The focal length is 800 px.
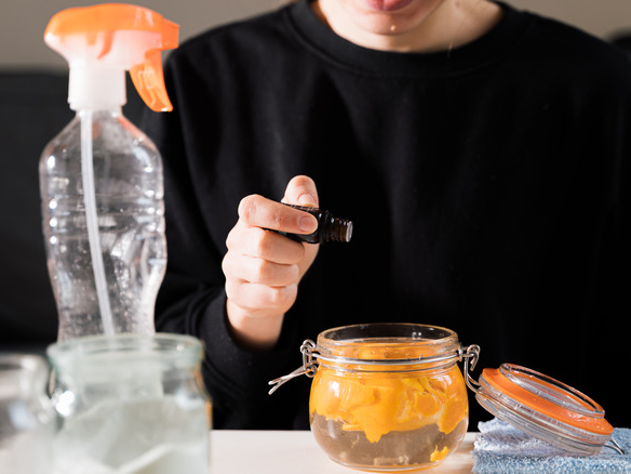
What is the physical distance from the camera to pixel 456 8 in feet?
3.01

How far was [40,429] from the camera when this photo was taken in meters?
0.37

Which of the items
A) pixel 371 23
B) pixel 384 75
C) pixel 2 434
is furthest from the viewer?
pixel 384 75

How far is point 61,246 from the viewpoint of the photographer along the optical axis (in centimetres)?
68

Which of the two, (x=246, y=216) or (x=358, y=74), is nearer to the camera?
(x=246, y=216)

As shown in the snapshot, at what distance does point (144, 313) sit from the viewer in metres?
0.66

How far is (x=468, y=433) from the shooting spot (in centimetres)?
61

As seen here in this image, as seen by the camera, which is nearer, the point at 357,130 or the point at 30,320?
the point at 357,130

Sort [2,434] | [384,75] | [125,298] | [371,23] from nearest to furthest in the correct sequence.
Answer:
[2,434], [125,298], [371,23], [384,75]

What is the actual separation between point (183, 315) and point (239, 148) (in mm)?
207

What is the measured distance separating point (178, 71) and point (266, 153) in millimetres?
142

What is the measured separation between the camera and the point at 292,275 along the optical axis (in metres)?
0.61

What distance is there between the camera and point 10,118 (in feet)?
4.90

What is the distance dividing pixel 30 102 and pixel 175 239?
744 millimetres

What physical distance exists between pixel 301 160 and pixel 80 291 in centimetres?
35

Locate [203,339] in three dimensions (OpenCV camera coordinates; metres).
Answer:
(-0.11, 0.10, 0.80)

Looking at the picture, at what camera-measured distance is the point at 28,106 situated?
1508 millimetres

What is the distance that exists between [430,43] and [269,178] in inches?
9.5

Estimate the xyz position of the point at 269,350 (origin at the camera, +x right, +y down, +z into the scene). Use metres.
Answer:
(-0.04, 0.11, 0.78)

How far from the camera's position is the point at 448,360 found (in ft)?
1.73

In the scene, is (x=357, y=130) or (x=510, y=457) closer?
(x=510, y=457)

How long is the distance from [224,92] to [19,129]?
70 centimetres

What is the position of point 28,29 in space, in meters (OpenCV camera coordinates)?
(-0.60, -0.44, 1.70)
